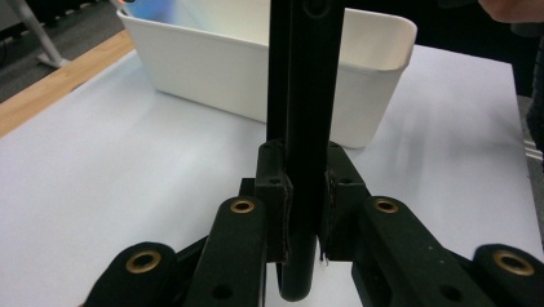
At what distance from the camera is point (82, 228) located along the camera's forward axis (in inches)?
8.90

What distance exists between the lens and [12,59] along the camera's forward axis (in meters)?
1.566

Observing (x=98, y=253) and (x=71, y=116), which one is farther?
(x=71, y=116)

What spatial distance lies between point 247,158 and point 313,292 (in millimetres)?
132

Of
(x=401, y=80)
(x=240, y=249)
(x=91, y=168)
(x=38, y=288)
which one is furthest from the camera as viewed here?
(x=401, y=80)

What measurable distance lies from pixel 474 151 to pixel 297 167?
0.275 m

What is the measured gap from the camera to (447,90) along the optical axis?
1.109 ft

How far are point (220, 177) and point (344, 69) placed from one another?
142 mm

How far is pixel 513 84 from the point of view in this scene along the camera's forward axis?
347 millimetres

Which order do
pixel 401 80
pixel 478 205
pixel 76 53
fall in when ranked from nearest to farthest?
pixel 478 205, pixel 401 80, pixel 76 53

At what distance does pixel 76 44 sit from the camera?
1693mm

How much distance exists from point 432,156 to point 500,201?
6.5cm

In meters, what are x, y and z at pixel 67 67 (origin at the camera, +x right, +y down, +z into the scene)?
(-0.308, -0.130, 0.419)

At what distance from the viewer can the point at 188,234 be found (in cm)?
22.3

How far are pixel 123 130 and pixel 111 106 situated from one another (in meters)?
0.050

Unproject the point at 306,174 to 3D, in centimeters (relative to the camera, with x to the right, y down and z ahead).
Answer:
(1.0, 0.6, 8.0)

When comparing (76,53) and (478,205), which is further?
(76,53)

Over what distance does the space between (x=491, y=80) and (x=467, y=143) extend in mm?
133

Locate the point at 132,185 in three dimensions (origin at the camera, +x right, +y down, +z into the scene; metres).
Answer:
(-0.127, 0.029, 0.254)

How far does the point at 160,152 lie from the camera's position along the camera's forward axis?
279 millimetres

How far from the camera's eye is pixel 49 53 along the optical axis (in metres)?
1.443

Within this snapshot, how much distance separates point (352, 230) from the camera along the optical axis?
81 millimetres

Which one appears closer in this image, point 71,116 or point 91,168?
point 91,168
